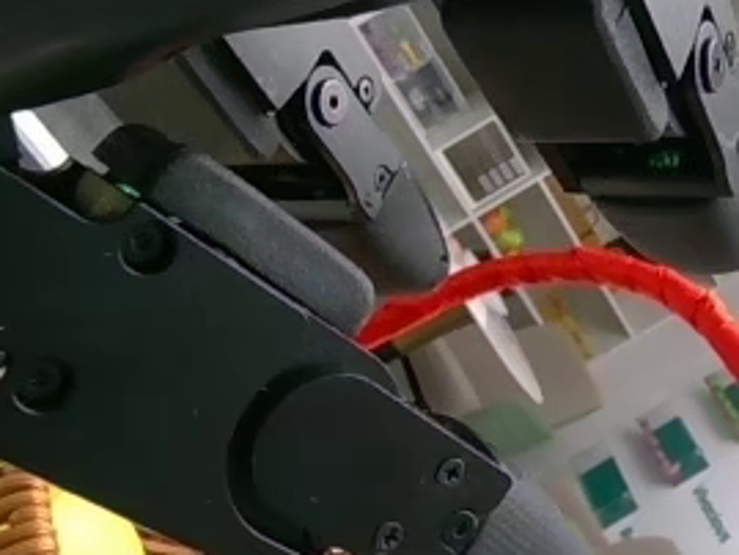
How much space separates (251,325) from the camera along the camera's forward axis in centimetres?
10.2

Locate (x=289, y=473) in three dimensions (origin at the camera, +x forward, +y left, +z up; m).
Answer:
(0.104, 0.007, -0.018)

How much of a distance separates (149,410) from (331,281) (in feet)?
0.08

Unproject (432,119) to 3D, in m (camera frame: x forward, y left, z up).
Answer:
(3.747, -0.220, 0.544)

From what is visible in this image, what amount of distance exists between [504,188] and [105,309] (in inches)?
149.28

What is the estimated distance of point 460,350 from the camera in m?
3.53

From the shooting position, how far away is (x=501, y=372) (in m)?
3.55

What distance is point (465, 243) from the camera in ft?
12.81

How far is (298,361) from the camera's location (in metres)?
0.10

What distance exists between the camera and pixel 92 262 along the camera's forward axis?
9.3 cm

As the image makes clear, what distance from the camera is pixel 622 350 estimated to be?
4102 mm

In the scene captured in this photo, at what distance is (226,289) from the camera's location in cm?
10.0

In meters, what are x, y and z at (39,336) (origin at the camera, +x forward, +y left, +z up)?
(0.093, 0.025, -0.005)

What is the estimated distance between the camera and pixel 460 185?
3.85 meters
